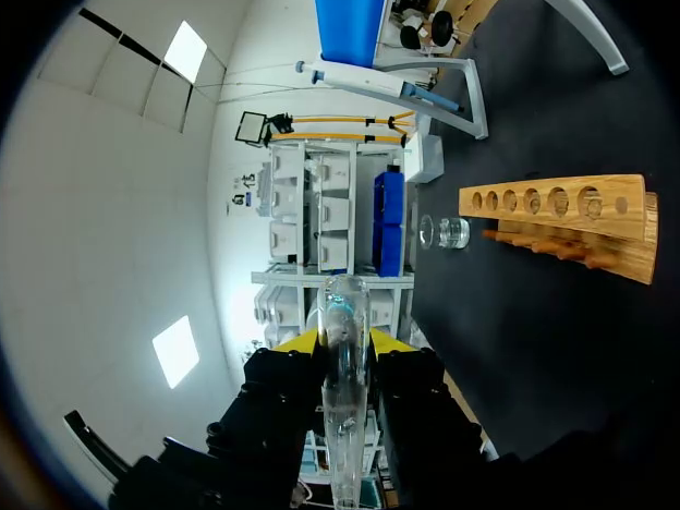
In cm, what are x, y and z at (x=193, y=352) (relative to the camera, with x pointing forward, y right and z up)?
(200.5, -162.8, -109.4)

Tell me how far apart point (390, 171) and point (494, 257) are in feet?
5.403

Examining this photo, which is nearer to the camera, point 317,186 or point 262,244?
point 317,186

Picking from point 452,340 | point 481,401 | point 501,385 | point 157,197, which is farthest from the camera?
point 157,197

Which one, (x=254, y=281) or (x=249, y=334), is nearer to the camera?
(x=254, y=281)

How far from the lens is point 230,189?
7.627 feet

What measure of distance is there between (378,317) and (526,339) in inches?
71.85

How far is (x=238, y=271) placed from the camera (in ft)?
8.186

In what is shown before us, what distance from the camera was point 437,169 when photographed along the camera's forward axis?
1.595ft

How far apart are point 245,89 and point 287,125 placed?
1.107 metres

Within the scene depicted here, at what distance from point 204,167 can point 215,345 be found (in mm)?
2254

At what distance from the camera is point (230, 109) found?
2.144m

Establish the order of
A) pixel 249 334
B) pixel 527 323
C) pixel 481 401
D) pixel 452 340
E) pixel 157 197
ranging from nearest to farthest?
pixel 527 323, pixel 481 401, pixel 452 340, pixel 157 197, pixel 249 334

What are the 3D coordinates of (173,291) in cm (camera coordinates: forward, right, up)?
(183.1, -165.4, -37.7)

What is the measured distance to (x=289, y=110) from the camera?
7.007 feet

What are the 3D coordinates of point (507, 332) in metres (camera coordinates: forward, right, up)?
(0.251, 0.238, -0.114)

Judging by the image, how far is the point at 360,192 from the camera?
2304 mm

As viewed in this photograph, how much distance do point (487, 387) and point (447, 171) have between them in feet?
1.486

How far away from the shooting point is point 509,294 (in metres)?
0.258

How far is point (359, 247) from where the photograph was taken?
2412 millimetres

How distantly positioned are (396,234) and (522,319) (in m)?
1.594

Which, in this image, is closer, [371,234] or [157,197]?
[157,197]

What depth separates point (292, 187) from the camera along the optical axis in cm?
182.8
